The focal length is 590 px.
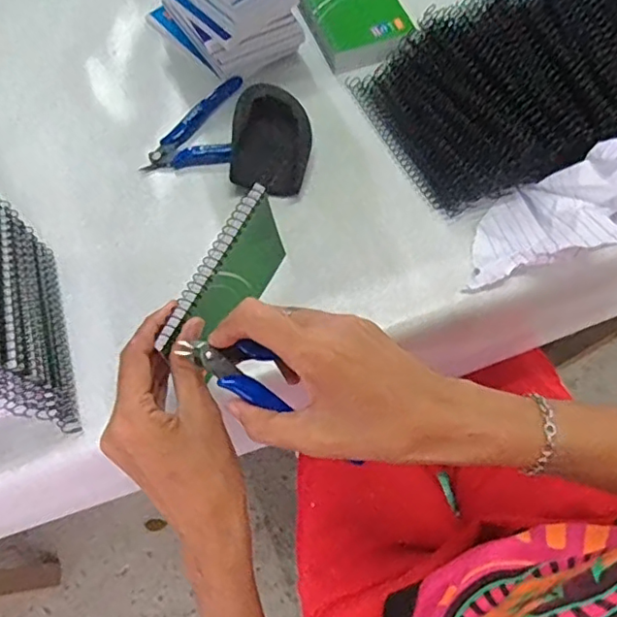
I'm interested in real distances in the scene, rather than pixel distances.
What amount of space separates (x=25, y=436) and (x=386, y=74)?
404 mm

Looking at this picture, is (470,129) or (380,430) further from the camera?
(470,129)

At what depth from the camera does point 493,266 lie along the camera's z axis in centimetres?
44.1

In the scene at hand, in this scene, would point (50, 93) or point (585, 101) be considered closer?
point (585, 101)

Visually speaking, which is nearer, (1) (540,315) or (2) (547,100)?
(2) (547,100)

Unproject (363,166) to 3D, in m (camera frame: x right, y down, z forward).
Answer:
(0.046, -0.119, 0.492)

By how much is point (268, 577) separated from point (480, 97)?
93.6cm

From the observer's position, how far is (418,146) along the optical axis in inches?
18.85

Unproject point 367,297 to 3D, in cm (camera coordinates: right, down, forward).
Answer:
(4.4, -0.8, 44.2)

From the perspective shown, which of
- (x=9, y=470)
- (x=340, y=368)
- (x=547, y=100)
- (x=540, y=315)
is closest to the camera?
(x=340, y=368)

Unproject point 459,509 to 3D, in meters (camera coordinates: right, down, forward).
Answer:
(0.147, 0.196, 0.572)

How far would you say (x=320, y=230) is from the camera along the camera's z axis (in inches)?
18.61

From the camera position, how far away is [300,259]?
1.514 feet

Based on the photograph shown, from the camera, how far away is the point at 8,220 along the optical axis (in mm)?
401

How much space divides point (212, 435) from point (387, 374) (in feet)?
0.355

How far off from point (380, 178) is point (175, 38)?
0.815 ft

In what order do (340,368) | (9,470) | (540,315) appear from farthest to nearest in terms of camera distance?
(540,315) → (9,470) → (340,368)

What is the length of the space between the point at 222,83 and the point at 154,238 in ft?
0.516

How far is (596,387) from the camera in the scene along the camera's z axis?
47.39 inches

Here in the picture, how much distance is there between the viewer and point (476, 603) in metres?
0.369

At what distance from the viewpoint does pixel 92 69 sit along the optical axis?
54.7 centimetres

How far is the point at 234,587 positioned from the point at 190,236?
266 mm

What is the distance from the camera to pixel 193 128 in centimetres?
51.2
